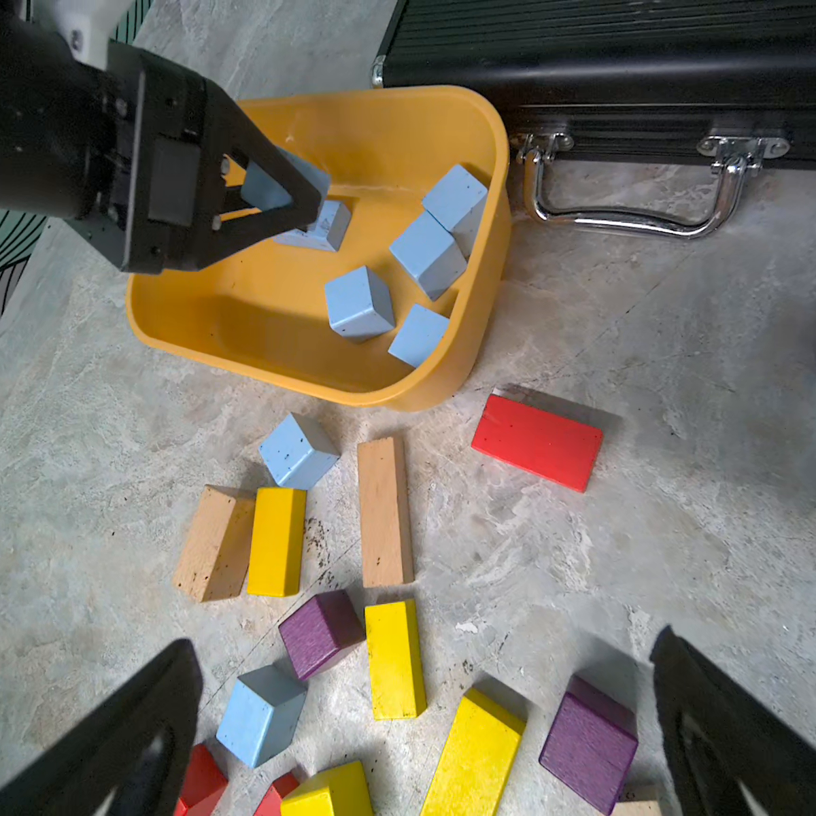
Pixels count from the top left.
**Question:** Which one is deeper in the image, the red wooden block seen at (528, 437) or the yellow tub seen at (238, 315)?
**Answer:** the yellow tub

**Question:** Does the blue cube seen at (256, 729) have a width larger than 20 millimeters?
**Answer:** yes

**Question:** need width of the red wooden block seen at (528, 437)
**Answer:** about 29 millimeters

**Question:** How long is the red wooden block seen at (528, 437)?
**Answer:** about 58 millimeters

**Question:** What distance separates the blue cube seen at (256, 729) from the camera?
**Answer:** about 234 millimeters

